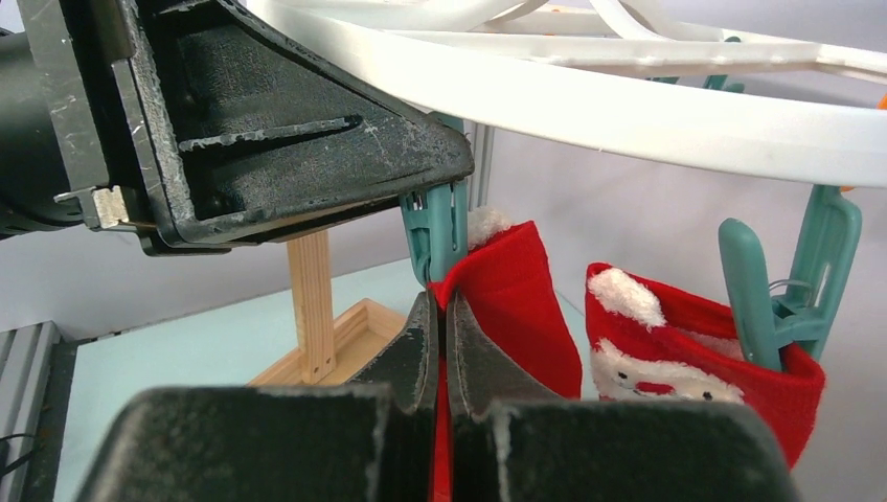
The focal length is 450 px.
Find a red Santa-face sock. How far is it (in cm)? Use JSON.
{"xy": [666, 352], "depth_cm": 14.3}
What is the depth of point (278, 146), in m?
0.129
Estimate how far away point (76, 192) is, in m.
0.110
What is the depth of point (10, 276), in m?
0.611
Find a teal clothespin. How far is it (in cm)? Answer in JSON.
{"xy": [790, 318], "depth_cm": 12.8}
